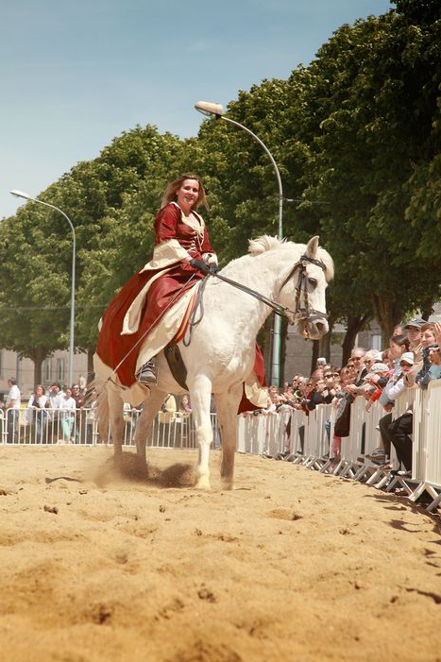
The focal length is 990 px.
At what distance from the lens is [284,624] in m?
4.05

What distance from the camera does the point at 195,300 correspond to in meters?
10.3

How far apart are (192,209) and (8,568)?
7.13 metres

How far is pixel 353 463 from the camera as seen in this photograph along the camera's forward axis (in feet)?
47.0

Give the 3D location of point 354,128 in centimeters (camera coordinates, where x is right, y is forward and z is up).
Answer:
(378, 2791, 570)

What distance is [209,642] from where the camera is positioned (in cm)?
373

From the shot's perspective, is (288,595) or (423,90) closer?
(288,595)

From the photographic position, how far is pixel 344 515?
7.78m

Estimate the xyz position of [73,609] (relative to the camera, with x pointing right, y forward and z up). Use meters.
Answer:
(-0.61, 4.14, -1.16)

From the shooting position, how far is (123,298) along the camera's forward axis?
11531 millimetres

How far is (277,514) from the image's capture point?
25.0 feet

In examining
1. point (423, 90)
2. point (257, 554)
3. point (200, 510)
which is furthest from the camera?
point (423, 90)

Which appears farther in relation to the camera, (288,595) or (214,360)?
(214,360)

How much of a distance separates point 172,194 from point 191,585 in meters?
7.29

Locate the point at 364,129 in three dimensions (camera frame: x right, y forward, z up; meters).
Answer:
(3.81, 26.09, 5.31)

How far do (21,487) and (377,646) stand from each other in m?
6.13

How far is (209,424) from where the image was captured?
391 inches

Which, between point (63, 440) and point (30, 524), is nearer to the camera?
point (30, 524)

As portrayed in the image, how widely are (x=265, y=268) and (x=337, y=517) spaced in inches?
138

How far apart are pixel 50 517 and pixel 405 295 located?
2502 cm

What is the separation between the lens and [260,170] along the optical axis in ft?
117

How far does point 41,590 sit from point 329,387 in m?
14.5

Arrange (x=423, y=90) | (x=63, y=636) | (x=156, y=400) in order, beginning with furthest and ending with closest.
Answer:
(x=423, y=90) > (x=156, y=400) > (x=63, y=636)
